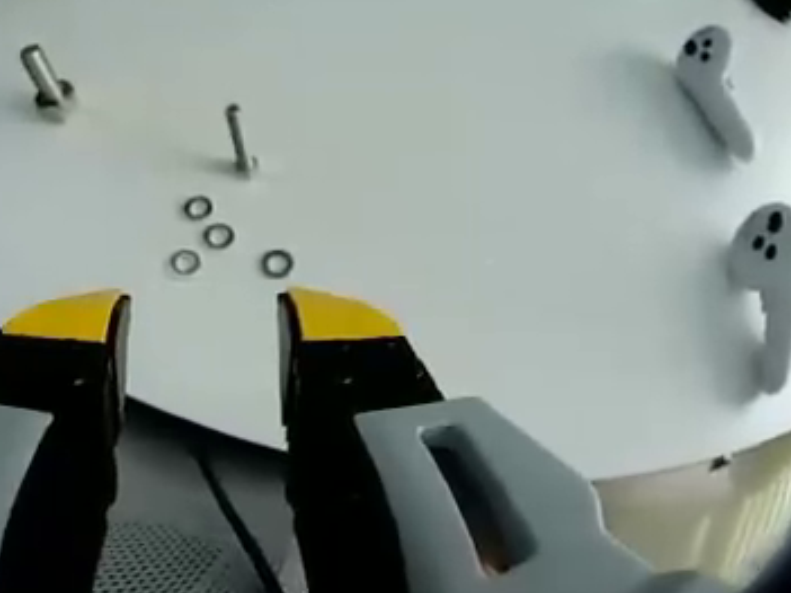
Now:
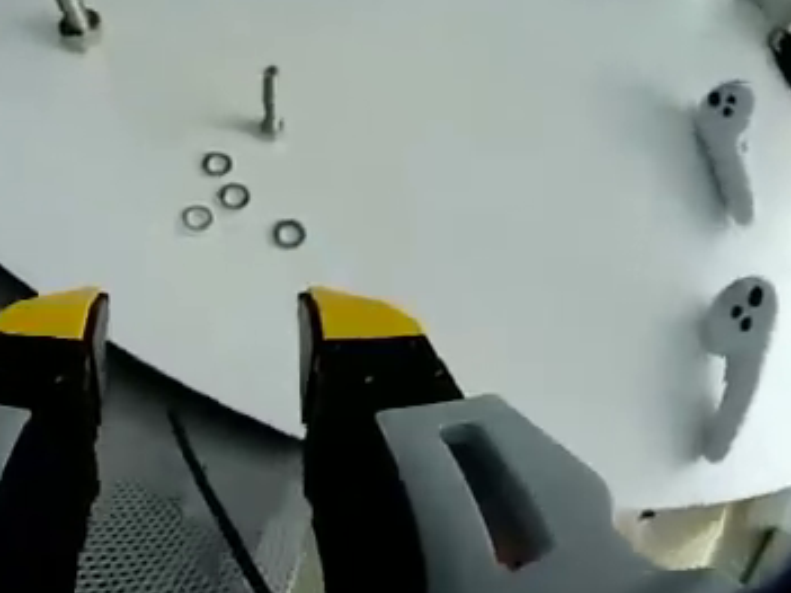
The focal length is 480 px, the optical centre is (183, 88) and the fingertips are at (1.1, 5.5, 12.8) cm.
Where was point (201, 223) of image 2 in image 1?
[189, 266]
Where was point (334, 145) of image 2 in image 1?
[311, 171]
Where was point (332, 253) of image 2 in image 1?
[320, 270]
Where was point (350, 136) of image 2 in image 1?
[325, 160]
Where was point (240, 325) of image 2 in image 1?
[235, 361]
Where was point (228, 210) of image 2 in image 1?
[214, 250]
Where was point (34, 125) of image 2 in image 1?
[22, 195]
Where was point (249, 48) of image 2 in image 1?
[217, 90]
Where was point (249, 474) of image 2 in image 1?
[268, 504]
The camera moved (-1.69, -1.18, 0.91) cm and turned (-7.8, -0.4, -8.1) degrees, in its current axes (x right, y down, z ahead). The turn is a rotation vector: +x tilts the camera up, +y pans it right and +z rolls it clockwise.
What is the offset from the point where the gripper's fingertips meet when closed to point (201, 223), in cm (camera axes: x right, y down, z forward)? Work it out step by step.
Same point in image 1: (189, 266)
Lens distortion: too large to triangulate
Depth: about 27.7 cm
Right of the camera: about 1.0 cm
Down from the camera: about 8.0 cm
From the fingertips = (right, down, depth) - fingertips = (1.0, 8.0, 27.7) - (1.1, 5.5, 12.8) = (-0.1, 2.5, 14.9) cm
Between the fingers? no
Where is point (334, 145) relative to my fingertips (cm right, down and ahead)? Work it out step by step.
Same point in image 1: (311, 171)
Lens distortion: small
With the camera's turn undone = (311, 171) rotated by (7.8, 0.4, 8.1) degrees = (304, 122)
Disparity in x = 304 - 334 = -30 px
Pixels from centre = 304 - 183 = 121 px
Depth = (focal length * move right - pixels from centre * move ahead) / disparity = (480 * (-1.69) - 121 * 0.91) / (-30) = (-811.2 - 110.11) / (-30) = -921.31 / (-30) = 30.7 cm
Right of the camera: about 10.0 cm
Down from the camera: about 3.8 cm
From the fingertips = (right, down, depth) - fingertips = (10.0, 3.8, 30.7) - (1.1, 5.5, 12.8) = (8.9, -1.7, 17.9) cm
Between the fingers? no
